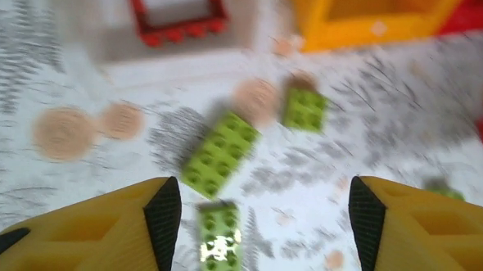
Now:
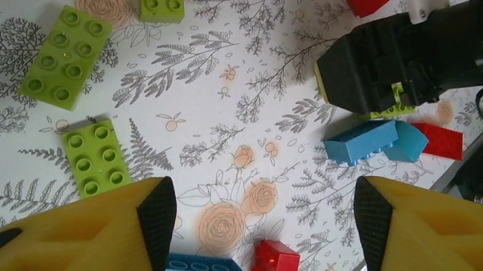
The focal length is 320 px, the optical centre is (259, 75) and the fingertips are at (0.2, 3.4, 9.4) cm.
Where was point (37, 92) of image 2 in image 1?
[194, 184]
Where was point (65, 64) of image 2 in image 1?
[219, 161]
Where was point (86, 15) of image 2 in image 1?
[242, 120]
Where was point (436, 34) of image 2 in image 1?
out of view
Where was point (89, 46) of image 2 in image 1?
[239, 148]
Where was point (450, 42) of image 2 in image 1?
out of view
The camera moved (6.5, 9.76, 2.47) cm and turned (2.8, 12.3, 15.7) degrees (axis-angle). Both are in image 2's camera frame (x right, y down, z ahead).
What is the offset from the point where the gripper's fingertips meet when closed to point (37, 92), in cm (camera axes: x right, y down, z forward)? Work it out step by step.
Same point in image 1: (194, 184)
Lens distortion: small
Without the rotation = (194, 184) rotated by (-2.8, -12.3, -15.7) degrees = (155, 233)
Parallax in y = 233 - 92 = 141 px
Pixels from centre = 233 - 75 = 158 px
Depth = (focal length × move down - pixels from centre × move ahead) / parallax = (320 × 9.76 - 158 × 2.47) / 141 = (3123.2 - 390.26) / 141 = 2732.94 / 141 = 19.4 cm
Right of the camera = (x - centre x) × depth / focal length = (37 - 259) × 19.4 / 320 = -13.5 cm
Down from the camera = (y - centre y) × depth / focal length = (92 - 75) × 19.4 / 320 = 1.0 cm
Offset = (right, down, depth) - fingertips = (-13.5, 1.0, 19.4) - (0.2, 3.4, 9.4) = (-13.7, -2.4, 10.0) cm
Between the fingers? no
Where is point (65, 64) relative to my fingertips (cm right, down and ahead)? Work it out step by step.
Same point in image 1: (219, 161)
Lens distortion: small
Without the rotation = (219, 161) rotated by (-2.8, -12.3, -15.7) degrees = (175, 200)
Parallax in y = 200 - 64 = 136 px
Pixels from centre = 200 - 75 = 125 px
Depth = (focal length × move down - pixels from centre × move ahead) / parallax = (320 × 9.76 - 125 × 2.47) / 136 = (3123.2 - 308.75) / 136 = 2814.45 / 136 = 20.7 cm
Right of the camera = (x - centre x) × depth / focal length = (65 - 259) × 20.7 / 320 = -12.5 cm
Down from the camera = (y - centre y) × depth / focal length = (64 - 75) × 20.7 / 320 = -0.7 cm
Offset = (right, down, depth) - fingertips = (-12.5, -0.7, 20.7) - (0.2, 3.4, 9.4) = (-12.7, -4.1, 11.3) cm
Between the fingers? no
